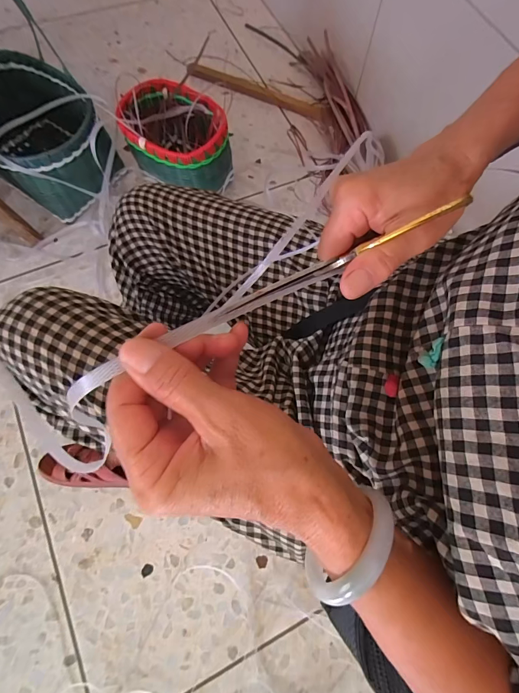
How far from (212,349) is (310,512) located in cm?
9.3

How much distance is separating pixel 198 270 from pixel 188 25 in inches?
49.71

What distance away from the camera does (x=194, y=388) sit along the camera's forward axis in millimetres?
160

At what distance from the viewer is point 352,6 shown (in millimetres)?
1063

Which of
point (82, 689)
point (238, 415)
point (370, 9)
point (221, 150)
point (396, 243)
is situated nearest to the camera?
point (238, 415)

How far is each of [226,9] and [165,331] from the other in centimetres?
156.0

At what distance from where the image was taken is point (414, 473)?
233 mm

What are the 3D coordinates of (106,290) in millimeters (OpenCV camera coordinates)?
(-357, -140, 853)

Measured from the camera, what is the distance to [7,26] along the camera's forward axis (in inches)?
45.90

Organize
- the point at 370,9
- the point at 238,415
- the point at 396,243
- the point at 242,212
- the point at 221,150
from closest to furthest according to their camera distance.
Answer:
the point at 238,415
the point at 396,243
the point at 242,212
the point at 221,150
the point at 370,9

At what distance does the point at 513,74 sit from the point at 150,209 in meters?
0.39

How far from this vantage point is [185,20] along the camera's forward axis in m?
1.19

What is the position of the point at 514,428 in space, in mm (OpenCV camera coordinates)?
(123, 38, 159)

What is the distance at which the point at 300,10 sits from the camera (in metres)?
1.12

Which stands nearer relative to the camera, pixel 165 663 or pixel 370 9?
pixel 165 663

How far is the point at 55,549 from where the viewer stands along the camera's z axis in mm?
691

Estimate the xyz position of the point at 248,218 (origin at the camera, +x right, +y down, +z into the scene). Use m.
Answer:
(-0.011, -0.162, 0.429)

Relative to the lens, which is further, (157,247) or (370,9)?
(370,9)

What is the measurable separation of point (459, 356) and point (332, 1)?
56.14 inches

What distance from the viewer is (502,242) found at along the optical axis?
19.6 centimetres

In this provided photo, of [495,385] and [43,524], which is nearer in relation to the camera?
[495,385]

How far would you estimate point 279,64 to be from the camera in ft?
3.64

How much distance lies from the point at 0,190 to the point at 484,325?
1.16 metres
